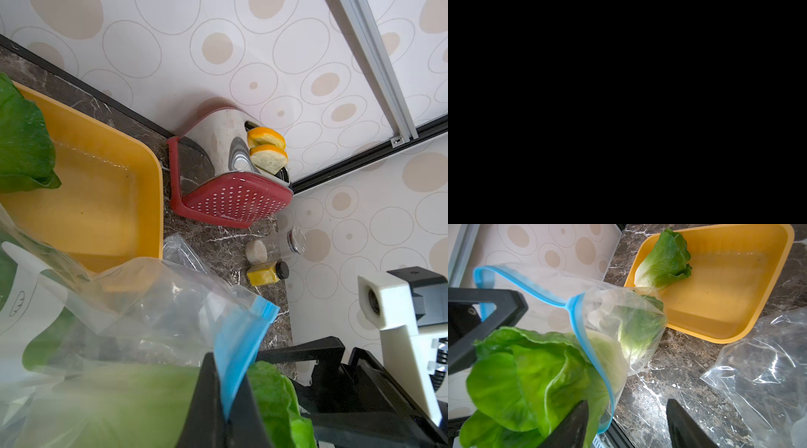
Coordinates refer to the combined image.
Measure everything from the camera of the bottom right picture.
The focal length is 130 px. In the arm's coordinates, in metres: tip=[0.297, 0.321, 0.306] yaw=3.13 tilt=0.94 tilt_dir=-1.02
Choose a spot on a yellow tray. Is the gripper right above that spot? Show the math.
Yellow tray: at (729, 282)
Going straight down, the gripper lands at: (694, 384)
Offset right in the image ≈ 0.113 m
Offset up in the image ≈ 0.232 m
Image right, in the arm's axes = (cos(yaw), sin(yaw)) = (cos(3.13), sin(3.13)) = (-1.000, 0.012)
Image up, in the arm's axes = (-sin(yaw), cos(yaw)) = (-0.012, -1.000)
Move = offset right × image right + offset up × image up = 0.113 × (-1.000, 0.012) + 0.232 × (-0.012, -1.000) = (-0.116, -0.231) m
New position = tip + move = (0.297, 0.321) + (-0.116, -0.231) = (0.181, 0.090) m
Length of the move = √((-0.116)² + (-0.231)²) = 0.258 m
Lined up (within 0.02 m)? 0.258 ≥ 0.02, so no
